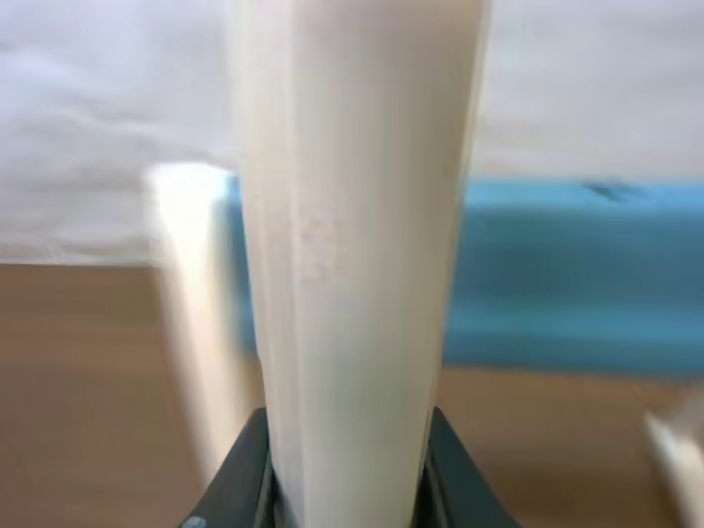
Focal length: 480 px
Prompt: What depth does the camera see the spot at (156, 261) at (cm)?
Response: 57 centimeters.

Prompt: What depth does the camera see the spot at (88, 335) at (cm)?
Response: 51 centimeters.

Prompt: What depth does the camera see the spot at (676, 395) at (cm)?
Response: 41 centimeters.

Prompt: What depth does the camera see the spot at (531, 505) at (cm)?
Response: 35 centimeters.

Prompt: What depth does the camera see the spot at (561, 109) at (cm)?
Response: 41 centimeters.

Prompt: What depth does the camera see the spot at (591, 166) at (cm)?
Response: 44 centimeters.

